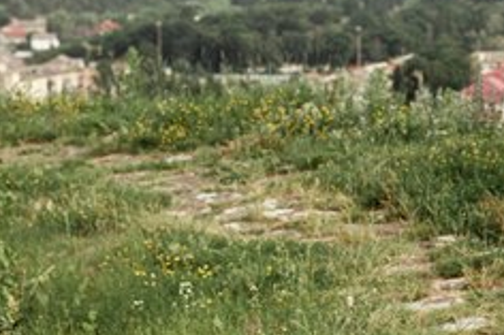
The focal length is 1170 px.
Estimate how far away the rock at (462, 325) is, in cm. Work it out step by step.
Endpoints: (441, 329), (489, 321)
True size ≈ 22.2 cm
Size in the image = √((489 - 441)² + (329 - 321)²) = 49 px
Distance = focal length × true size / size in the image = 1170 × 22.2 / 49 = 530.1 cm
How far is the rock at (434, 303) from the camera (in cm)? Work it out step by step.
Endpoints: (405, 307), (464, 300)
True size ≈ 29.0 cm
Size in the image = √((464 - 405)² + (307 - 300)²) = 59 px
Distance = focal length × true size / size in the image = 1170 × 29.0 / 59 = 575.1 cm
